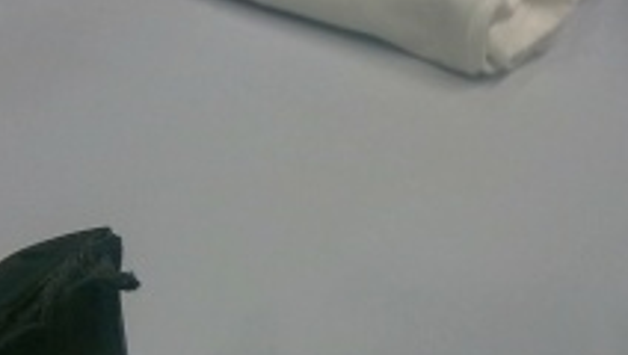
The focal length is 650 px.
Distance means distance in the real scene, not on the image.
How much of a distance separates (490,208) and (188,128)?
0.12 metres

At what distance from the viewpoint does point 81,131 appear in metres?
0.26

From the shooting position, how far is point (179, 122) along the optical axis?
0.26m

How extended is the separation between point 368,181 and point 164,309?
0.08 meters

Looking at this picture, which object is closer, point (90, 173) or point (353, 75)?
point (90, 173)

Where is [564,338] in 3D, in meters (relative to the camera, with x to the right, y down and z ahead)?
(0.068, 0.044, 0.166)

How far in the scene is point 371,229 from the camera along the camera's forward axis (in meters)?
0.20

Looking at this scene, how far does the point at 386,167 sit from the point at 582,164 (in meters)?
0.07

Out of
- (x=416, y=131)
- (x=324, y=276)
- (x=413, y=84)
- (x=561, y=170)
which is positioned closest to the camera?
(x=324, y=276)

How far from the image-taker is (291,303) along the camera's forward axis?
0.605 ft

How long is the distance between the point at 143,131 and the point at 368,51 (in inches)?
4.10

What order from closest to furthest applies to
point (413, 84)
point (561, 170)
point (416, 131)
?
point (561, 170) → point (416, 131) → point (413, 84)

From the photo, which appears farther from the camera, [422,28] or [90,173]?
[422,28]

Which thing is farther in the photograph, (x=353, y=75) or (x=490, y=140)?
(x=353, y=75)

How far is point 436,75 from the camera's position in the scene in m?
0.27

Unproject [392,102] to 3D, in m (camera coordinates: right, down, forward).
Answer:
(0.032, -0.030, 0.260)

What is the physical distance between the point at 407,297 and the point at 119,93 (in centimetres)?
16.0

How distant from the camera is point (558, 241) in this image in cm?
19.4

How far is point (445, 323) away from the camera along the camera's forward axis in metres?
0.17

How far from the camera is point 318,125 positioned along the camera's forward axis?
251 millimetres

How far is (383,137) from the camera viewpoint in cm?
24.2

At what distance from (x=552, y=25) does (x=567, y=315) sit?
0.476 ft

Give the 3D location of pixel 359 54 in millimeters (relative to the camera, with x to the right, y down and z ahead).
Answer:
(21, -54, 291)
